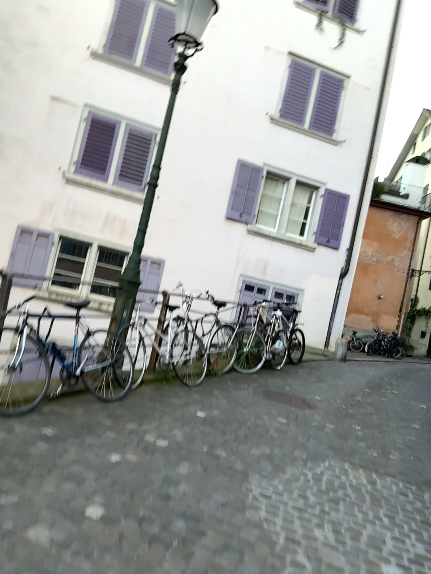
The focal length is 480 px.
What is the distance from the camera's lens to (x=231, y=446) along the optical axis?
3.65 m

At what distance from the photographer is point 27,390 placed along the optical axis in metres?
3.70

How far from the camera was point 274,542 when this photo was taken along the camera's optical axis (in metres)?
2.41

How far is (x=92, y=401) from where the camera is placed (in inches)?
157

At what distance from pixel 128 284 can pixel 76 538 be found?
2989mm

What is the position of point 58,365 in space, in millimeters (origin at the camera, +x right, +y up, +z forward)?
(-1274, -691, 3912)

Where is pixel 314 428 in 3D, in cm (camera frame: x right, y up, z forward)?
(96, -142, 462)

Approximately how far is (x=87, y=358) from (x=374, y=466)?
8.35ft

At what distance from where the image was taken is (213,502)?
2666 millimetres

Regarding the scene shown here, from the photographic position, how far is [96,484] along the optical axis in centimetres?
259

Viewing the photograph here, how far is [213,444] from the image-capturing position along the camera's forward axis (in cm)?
361

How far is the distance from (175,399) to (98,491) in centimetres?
211

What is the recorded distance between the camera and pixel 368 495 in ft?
10.7

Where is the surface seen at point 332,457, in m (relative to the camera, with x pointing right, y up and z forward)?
(0.95, -1.43, 3.89)

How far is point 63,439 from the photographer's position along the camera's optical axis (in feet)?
10.1
